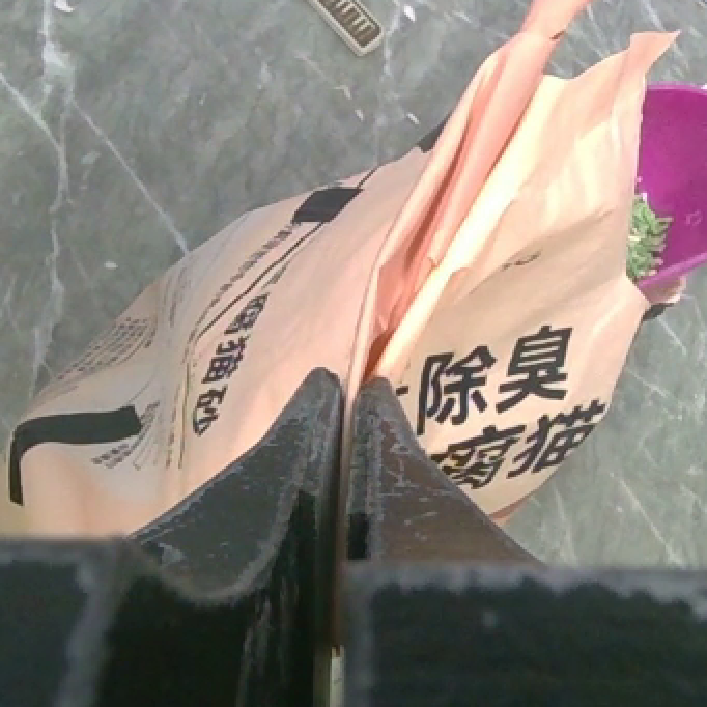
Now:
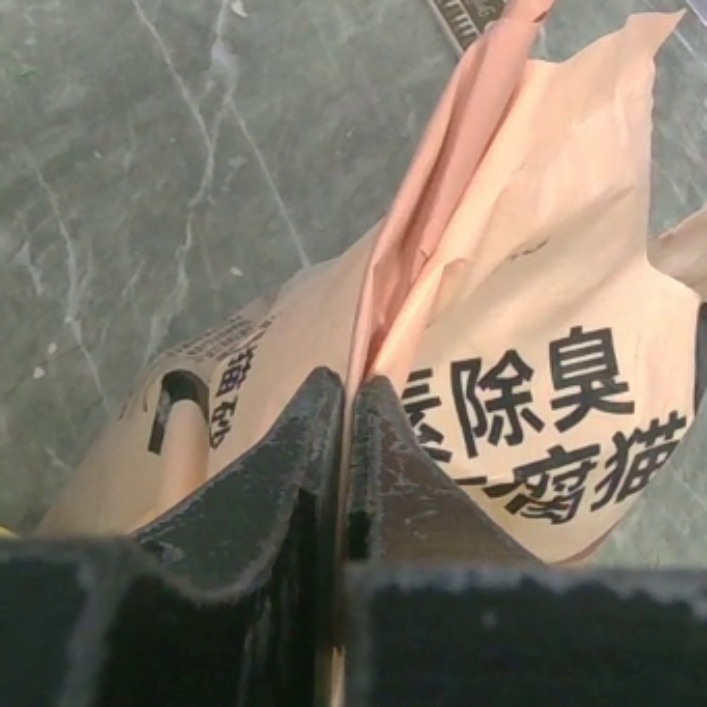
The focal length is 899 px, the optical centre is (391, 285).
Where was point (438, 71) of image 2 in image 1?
[285, 16]
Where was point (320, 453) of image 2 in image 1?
on the gripper
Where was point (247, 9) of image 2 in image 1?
[72, 3]
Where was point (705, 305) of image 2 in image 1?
moved
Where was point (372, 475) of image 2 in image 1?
on the gripper
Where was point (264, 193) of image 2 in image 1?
[124, 182]
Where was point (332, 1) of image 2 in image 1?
out of view
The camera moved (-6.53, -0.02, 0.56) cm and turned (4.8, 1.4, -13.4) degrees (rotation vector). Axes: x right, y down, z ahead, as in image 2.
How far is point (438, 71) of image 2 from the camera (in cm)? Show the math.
Same point in image 1: (285, 16)
Lens distortion: small
Without the rotation = (285, 16) rotated by (-4.8, -1.4, 13.4) degrees = (321, 76)
Parallax in x = 321 - 438 = -117 px
Pixels from centre = 321 - 391 = -70 px
Depth = (focal length * move right - pixels from centre * move ahead) / parallax = (899 * (-6.53) - (-70) * 0.56) / (-117) = (-5870.47 - (-39.2)) / (-117) = -5831.27 / (-117) = 49.8 cm
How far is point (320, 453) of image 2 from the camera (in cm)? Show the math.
Same point in image 1: it moves with the camera, so can't triangulate
Depth: about 10.6 cm
